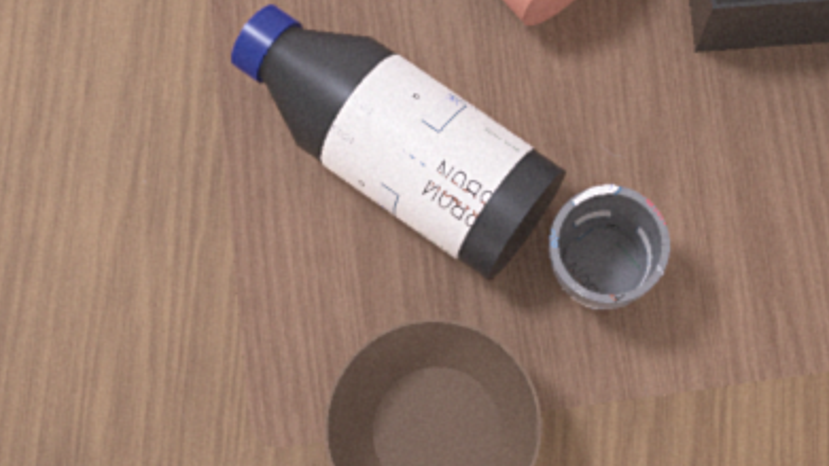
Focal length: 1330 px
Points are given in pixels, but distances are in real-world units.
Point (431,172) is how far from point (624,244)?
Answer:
93 mm
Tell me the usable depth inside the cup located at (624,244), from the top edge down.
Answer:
44 mm
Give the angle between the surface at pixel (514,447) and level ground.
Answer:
56 degrees
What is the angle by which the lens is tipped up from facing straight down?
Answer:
13 degrees
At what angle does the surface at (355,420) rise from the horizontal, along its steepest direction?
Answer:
56 degrees
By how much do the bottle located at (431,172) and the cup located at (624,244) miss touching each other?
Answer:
9 mm
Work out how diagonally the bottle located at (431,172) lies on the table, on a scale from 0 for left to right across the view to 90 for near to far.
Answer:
36 degrees
